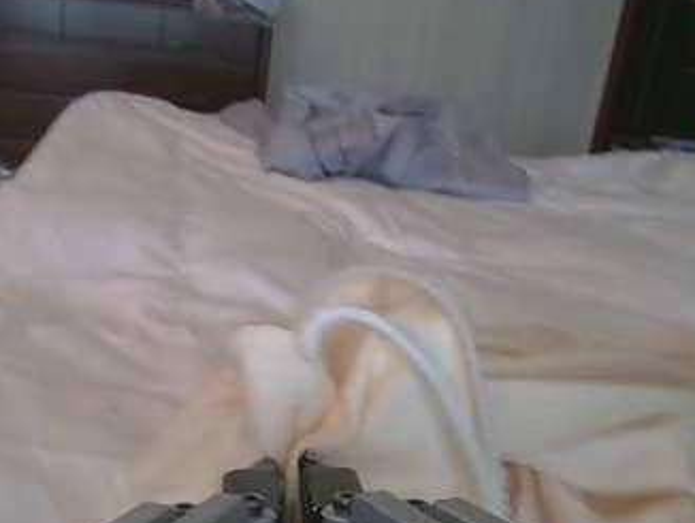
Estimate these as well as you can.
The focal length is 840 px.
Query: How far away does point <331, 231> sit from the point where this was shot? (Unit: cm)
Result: 85.5cm from the camera.
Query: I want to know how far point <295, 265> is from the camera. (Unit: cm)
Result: I'd say 69.8cm.
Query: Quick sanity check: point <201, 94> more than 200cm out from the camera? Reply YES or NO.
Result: YES.
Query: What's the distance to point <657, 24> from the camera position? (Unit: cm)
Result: 369.3cm from the camera.
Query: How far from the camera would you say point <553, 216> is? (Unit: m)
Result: About 1.107m.
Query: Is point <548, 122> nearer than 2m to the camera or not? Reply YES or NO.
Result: NO.
